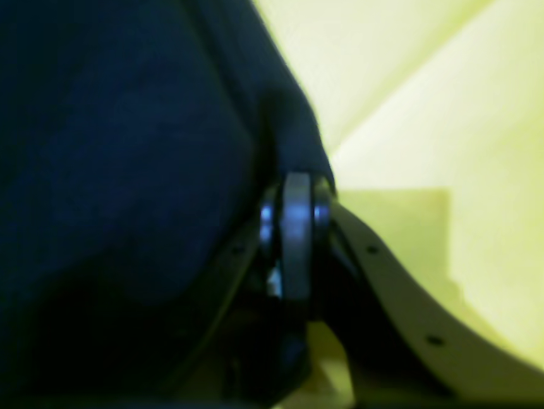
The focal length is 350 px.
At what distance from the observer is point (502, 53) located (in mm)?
107

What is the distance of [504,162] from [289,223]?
3.09 inches

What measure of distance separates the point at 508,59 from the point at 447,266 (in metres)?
0.072

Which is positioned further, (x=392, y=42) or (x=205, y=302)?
(x=392, y=42)

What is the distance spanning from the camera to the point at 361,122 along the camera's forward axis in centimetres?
12.0

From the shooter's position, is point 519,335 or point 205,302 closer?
point 205,302

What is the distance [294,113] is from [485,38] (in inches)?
2.64

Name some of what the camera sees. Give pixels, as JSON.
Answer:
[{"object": "dark T-shirt", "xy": [54, 173]}]

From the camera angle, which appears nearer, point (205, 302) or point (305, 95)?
point (205, 302)

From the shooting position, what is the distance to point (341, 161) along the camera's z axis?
0.123 m

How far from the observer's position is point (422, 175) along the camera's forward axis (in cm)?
11.7

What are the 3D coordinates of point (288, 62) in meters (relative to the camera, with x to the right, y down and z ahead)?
(0.006, -0.049, 0.120)

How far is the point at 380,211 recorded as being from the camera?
0.122 meters

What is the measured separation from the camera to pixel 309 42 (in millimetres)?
121

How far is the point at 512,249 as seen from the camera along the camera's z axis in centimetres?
11.3

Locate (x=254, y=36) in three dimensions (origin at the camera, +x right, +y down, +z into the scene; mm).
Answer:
(-6, -56, 118)

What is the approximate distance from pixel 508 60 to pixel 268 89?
7.9cm

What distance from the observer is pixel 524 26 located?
10.5 cm
